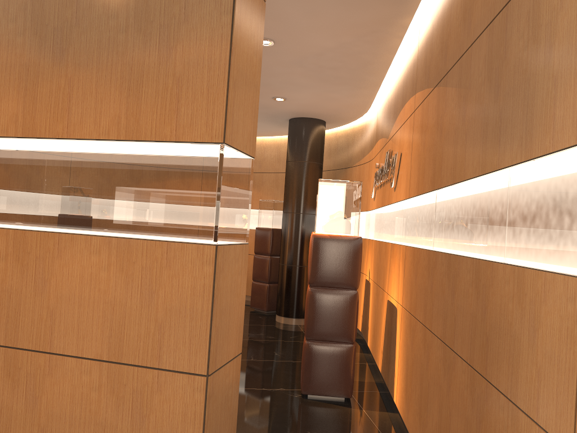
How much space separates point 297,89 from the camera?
6441 millimetres

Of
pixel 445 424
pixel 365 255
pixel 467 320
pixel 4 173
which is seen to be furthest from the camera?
pixel 365 255

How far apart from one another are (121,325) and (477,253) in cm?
166

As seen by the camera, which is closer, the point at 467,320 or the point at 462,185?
the point at 467,320

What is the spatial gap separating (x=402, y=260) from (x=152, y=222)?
283 centimetres

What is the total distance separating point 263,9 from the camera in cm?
235

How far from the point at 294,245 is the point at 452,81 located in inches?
202

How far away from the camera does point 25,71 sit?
2.21 meters

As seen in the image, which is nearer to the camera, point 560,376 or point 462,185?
point 560,376

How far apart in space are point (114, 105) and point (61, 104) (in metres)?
0.26

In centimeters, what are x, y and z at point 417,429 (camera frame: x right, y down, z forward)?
(87, 144, 339)

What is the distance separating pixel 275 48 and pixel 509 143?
11.1 feet

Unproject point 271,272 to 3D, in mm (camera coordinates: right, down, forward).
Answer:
(-292, 986, 8792)

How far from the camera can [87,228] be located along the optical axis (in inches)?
83.3

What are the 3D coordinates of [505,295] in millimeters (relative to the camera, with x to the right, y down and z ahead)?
(880, 319, 2030)

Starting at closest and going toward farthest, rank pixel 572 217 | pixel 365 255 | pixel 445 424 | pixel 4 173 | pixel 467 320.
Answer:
pixel 572 217
pixel 4 173
pixel 467 320
pixel 445 424
pixel 365 255

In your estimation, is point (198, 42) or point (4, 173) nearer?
point (198, 42)

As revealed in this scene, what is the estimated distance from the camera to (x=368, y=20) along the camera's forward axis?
4.18m

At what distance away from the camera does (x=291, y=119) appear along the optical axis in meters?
8.16

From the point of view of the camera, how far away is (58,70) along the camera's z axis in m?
2.17

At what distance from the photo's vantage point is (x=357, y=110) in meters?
7.30

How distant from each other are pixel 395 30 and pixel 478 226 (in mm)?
2546

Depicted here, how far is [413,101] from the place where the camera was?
435 cm
